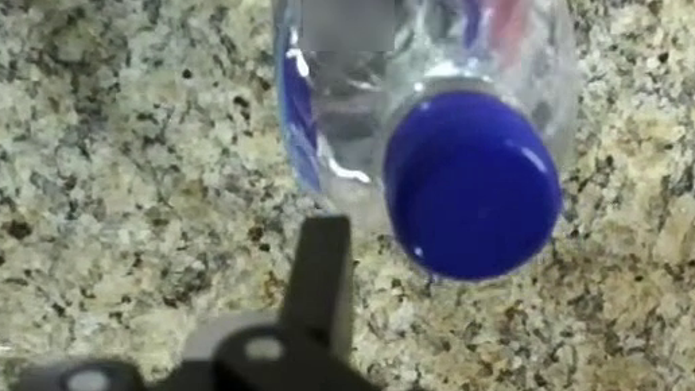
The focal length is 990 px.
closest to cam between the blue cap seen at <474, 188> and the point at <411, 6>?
blue cap seen at <474, 188>
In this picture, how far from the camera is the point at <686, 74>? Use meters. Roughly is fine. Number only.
0.35
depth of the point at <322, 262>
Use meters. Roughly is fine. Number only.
0.14
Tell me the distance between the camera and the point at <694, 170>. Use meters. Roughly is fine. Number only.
0.37
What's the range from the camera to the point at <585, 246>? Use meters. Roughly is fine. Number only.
0.38
